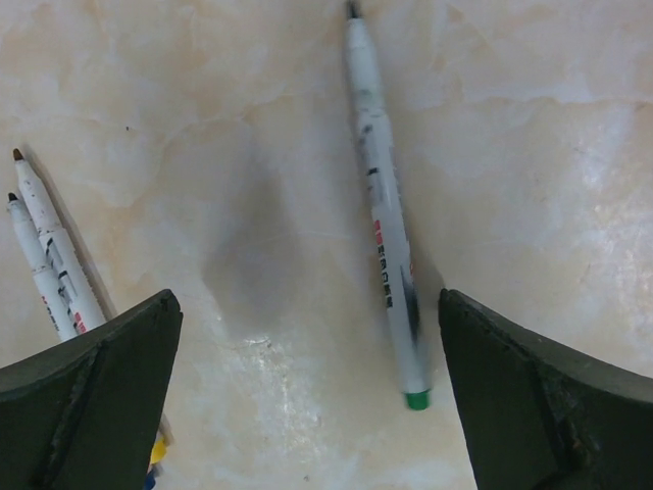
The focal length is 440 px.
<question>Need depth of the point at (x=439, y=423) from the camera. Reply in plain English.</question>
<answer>It's 161 millimetres away.</answer>
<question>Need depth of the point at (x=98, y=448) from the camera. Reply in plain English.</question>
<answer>It's 90 millimetres away.</answer>
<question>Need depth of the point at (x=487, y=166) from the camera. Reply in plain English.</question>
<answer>It's 142 millimetres away.</answer>
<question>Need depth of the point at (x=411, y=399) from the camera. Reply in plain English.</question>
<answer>It's 160 millimetres away.</answer>
